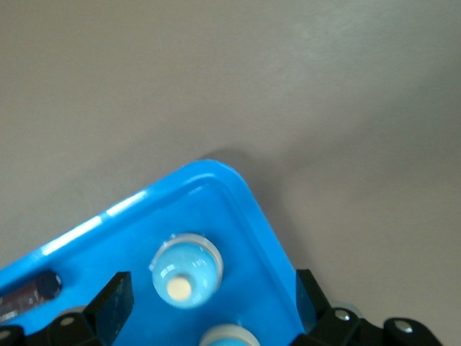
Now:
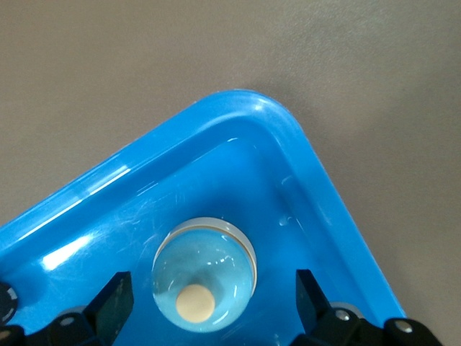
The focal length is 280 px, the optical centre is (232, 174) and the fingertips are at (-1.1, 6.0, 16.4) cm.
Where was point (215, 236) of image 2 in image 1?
[195, 247]
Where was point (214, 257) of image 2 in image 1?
[193, 261]
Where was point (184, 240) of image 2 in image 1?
[174, 249]
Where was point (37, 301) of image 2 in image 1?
[75, 285]
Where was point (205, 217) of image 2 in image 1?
[190, 233]
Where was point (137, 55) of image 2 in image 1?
[148, 126]
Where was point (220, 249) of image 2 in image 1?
[197, 255]
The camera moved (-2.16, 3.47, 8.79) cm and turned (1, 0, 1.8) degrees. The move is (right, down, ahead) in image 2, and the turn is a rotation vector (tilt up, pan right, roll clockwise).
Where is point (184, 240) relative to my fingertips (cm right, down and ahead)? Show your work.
Same point in image 1: (174, 249)
Lens distortion: small
Without the rotation = (174, 249) rotated by (-1, 0, -1.8) degrees = (176, 256)
Disparity in y = 256 - 240 = 16 px
Pixels from centre = 256 - 174 = 82 px
Depth = (focal length × move down - pixels from centre × move ahead) / disparity = (280 × 3.47 - 82 × 8.79) / 16 = (971.6 - 720.78) / 16 = 250.82 / 16 = 15.7 cm
Right of the camera = (x - centre x) × depth / focal length = (184 - 232) × 15.7 / 280 = -2.7 cm
Down from the camera = (y - centre y) × depth / focal length = (240 - 174) × 15.7 / 280 = 3.7 cm
From the fingertips = (right, down, depth) - fingertips = (-2.7, 3.7, 15.7) - (-1.1, 6.0, 16.4) = (-1.6, -2.3, -0.7) cm
Would the fingertips close on that exact spot? no
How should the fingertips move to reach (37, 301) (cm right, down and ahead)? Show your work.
Same point in image 1: (75, 285)
Lens distortion: small
Without the rotation = (75, 285) rotated by (-1, 0, -1.8) degrees = (78, 296)
Disparity in x = 78 - 37 = 41 px
Pixels from centre = 78 - 232 = -154 px
Depth = (focal length × move right - pixels from centre × move ahead) / disparity = (280 × (-2.16) - (-154) × 8.79) / 41 = (-604.8 - (-1353.66)) / 41 = 748.86 / 41 = 18.3 cm
Right of the camera ≈ -13.0 cm
Down from the camera ≈ 8.4 cm
From the fingertips = (right, down, depth) - fingertips = (-13.0, 8.4, 18.3) - (-1.1, 6.0, 16.4) = (-11.9, 2.4, 1.9) cm
Would the fingertips close on that exact spot? no
